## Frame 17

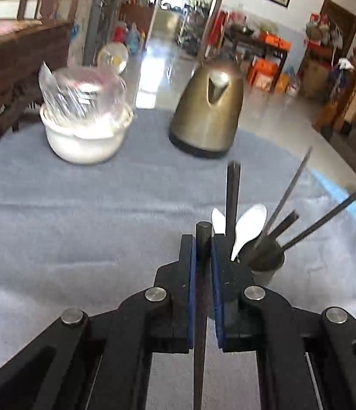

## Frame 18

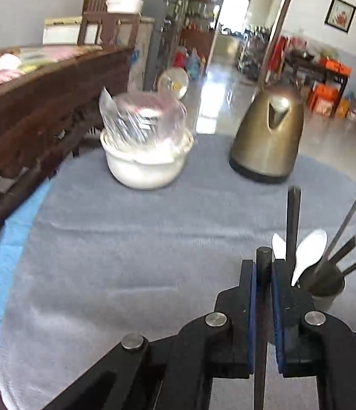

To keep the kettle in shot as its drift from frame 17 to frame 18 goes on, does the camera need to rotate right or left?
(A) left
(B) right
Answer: B
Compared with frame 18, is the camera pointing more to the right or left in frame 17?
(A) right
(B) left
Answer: A
